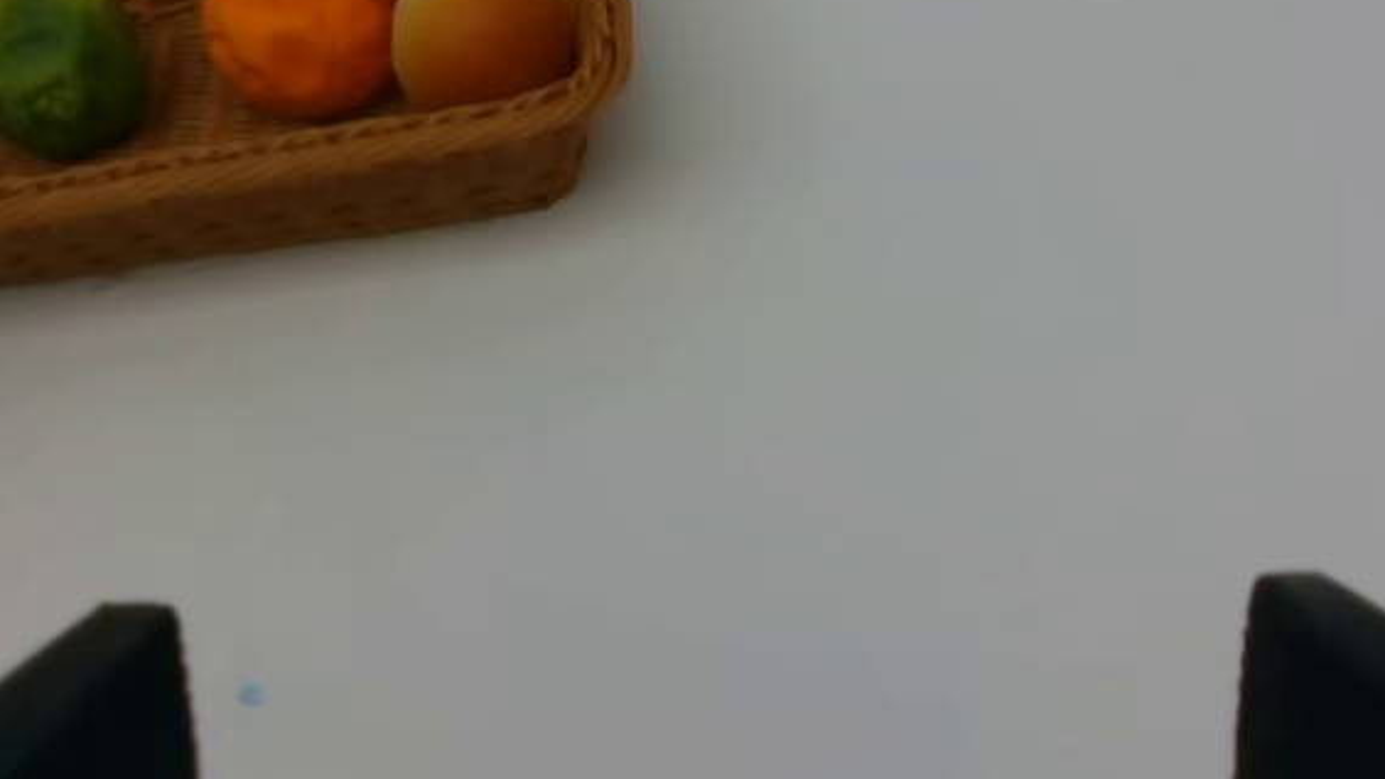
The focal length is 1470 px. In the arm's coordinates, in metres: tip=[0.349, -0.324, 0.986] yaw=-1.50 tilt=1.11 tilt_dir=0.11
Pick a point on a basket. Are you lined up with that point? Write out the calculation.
Basket: at (214, 178)
Going straight down, the gripper lands: below the picture
Offset right in the picture: about -0.169 m
Offset up in the picture: about 0.295 m
Picture right, in the arm's axes = (cos(yaw), sin(yaw)) = (cos(-1.50), sin(-1.50)) = (0.071, -0.997)
Picture up, in the arm's axes = (-sin(yaw), cos(yaw)) = (0.997, 0.071)
Move = offset right * picture right + offset up * picture up = -0.169 * (0.071, -0.997) + 0.295 * (0.997, 0.071) = (0.282, 0.189) m
New position = tip + move = (0.349, -0.324) + (0.282, 0.189) = (0.631, -0.135) m
Distance to move = sqrt(0.282^2 + 0.189^2) = 0.339 m
Lined up (within 0.02 m)? 0.339 >= 0.02, so no
